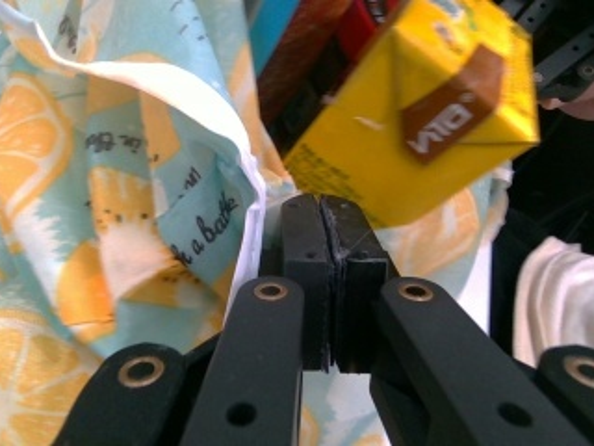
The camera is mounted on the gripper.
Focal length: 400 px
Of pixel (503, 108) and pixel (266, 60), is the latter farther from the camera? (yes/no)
yes
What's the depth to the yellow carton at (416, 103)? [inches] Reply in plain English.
I'd estimate 3.7 in.
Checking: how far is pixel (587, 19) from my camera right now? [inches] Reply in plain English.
It's roughly 8.3 in from the lens.
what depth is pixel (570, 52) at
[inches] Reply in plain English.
It's about 8.1 in away.
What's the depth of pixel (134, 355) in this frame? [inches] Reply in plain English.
Somewhere near 2.3 in.
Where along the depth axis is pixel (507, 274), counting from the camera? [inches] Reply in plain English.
Close to 12.7 in.
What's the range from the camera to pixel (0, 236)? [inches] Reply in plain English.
That's 4.5 in.
